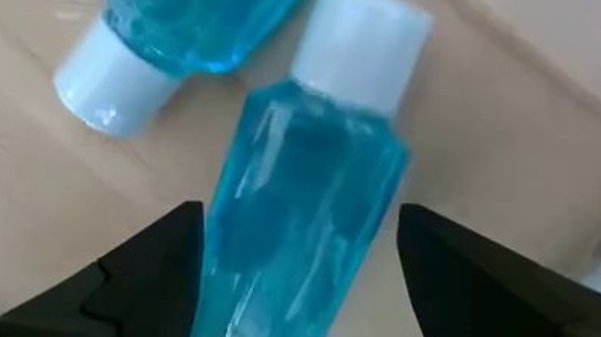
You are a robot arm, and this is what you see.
Operator: What's the straight-line gap from fingertip to the teal bottle @ [292, 220], in cm?
Robot: 0.8
